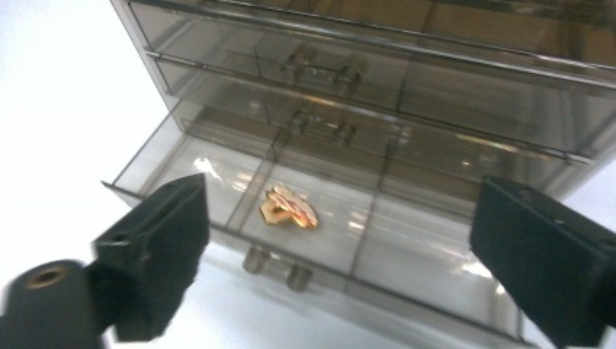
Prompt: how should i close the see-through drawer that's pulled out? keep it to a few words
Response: push its front in gently

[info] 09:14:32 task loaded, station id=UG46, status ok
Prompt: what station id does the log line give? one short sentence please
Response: the station id is UG46.

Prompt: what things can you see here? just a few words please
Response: clear drawers, handles, small food-like item, gripper fingers

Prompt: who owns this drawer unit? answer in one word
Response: unknown

Prompt: Range to the drawer at 349,246? No need to be exact.
Response: approx. 182 millimeters

